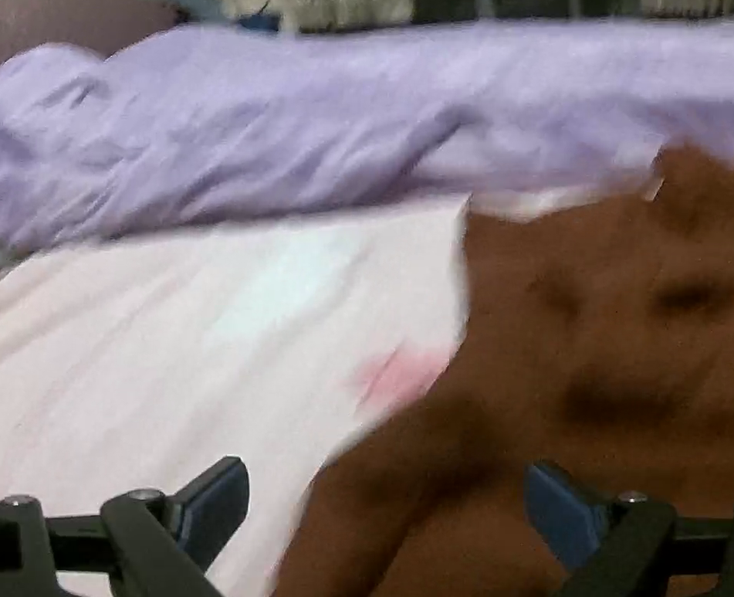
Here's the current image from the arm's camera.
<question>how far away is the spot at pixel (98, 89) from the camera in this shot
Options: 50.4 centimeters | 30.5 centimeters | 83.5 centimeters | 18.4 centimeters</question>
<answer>83.5 centimeters</answer>
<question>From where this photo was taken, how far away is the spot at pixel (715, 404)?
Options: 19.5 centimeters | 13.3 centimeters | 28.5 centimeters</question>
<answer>19.5 centimeters</answer>
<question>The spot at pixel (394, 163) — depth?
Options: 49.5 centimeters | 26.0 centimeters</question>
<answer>49.5 centimeters</answer>
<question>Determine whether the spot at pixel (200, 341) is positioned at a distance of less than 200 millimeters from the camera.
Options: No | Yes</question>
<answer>No</answer>
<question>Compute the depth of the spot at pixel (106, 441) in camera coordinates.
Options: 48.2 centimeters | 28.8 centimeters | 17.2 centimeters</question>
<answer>28.8 centimeters</answer>
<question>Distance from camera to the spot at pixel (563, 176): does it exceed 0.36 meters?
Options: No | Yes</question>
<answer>Yes</answer>
